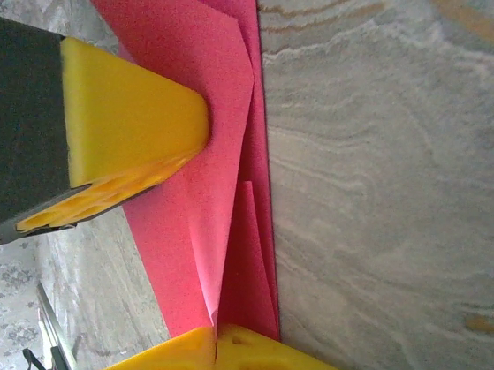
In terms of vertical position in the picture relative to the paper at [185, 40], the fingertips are further down.
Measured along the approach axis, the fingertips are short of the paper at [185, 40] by 4.1 centimetres.
